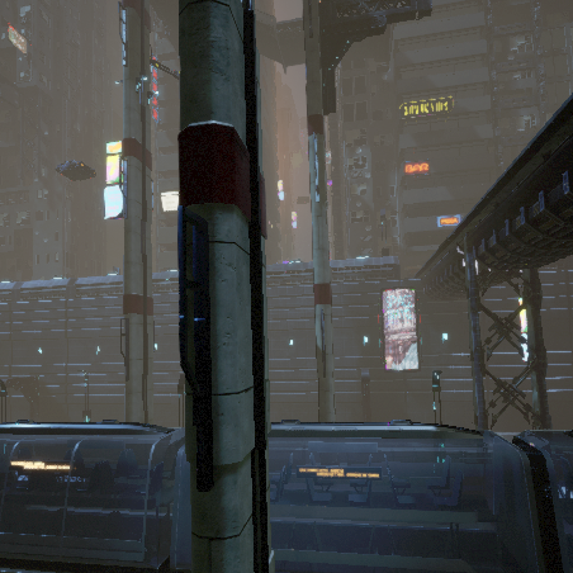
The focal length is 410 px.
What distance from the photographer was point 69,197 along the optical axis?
188 ft

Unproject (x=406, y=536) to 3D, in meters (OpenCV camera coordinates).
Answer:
(3.24, 6.80, 10.56)

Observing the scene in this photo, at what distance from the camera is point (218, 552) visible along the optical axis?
4.94m

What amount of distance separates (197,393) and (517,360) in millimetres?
31780

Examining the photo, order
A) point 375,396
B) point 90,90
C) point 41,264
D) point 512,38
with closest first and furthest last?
1. point 375,396
2. point 512,38
3. point 41,264
4. point 90,90

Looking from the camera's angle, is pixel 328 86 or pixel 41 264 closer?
pixel 328 86

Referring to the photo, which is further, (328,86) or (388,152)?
(388,152)

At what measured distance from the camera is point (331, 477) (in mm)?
8848

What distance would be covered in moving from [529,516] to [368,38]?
46.8 metres

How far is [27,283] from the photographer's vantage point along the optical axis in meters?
39.6

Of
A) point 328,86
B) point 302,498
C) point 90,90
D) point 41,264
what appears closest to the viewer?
point 302,498

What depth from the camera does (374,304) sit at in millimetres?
32762

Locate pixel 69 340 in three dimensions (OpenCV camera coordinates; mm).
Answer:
(-20221, 5112, 37215)

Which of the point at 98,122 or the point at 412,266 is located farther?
the point at 98,122

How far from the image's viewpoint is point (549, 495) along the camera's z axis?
822 centimetres

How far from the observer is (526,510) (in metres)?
8.26

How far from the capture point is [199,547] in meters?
4.99

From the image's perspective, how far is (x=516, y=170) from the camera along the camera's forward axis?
40.5ft

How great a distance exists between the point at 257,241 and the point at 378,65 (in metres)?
50.2

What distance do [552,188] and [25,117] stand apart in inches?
2560

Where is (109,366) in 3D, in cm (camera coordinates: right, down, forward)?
(-1595, 735, 3594)

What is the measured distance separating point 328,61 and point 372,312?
17.8 meters

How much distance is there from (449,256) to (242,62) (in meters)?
18.4
